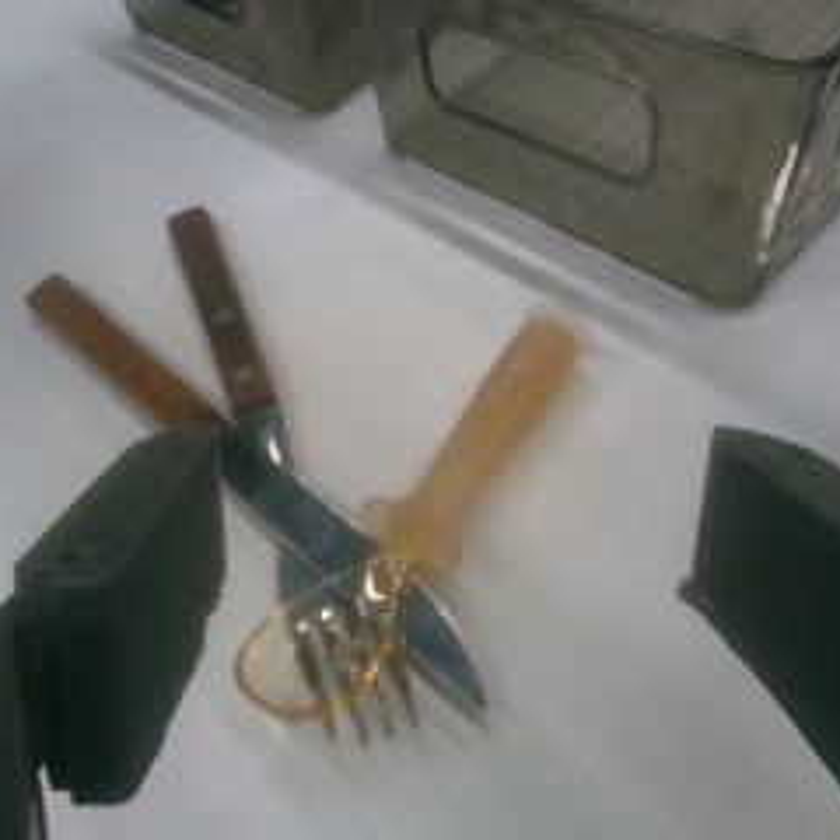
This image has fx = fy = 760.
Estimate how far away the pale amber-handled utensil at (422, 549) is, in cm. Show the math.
Physical size ≈ 11.0 cm
Edge pixels: (279, 715), (559, 392)
Size in the image = √((559 − 279)² + (715 − 392)²) = 427 px
Distance = focal length × physical size / size in the image = 760 × 11.0 / 427 = 19.6 cm
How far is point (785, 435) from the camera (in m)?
0.196
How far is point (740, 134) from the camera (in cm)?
17.9
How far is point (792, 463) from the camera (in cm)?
8.8
